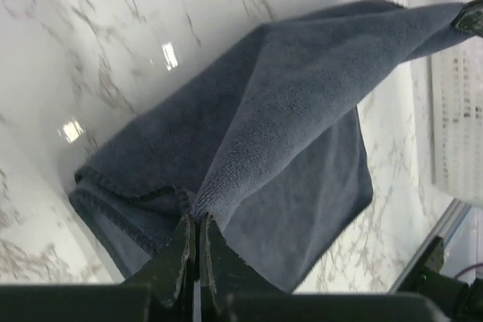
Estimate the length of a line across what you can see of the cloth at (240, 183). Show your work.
Real span ≈ 28.5 cm
Edge pixels: (123, 272), (450, 26)
Span in pixels = √((450 - 123)² + (272 - 26)²) = 409 px
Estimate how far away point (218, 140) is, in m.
0.225
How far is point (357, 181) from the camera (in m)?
0.382
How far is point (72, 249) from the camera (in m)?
0.208
